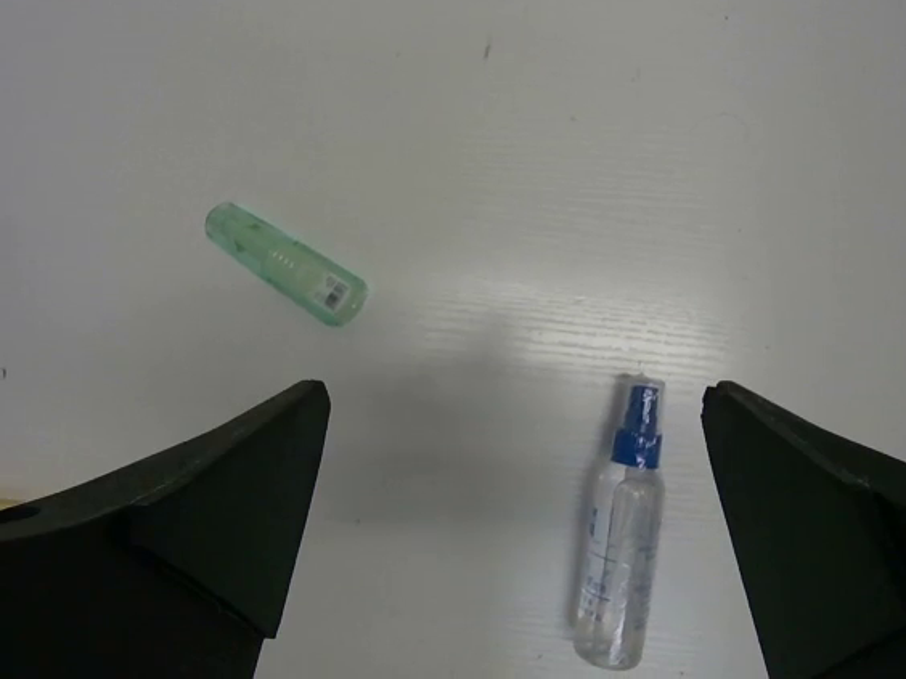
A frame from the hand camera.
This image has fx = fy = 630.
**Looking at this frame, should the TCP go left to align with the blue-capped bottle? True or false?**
False

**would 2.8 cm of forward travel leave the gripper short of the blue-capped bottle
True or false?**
False

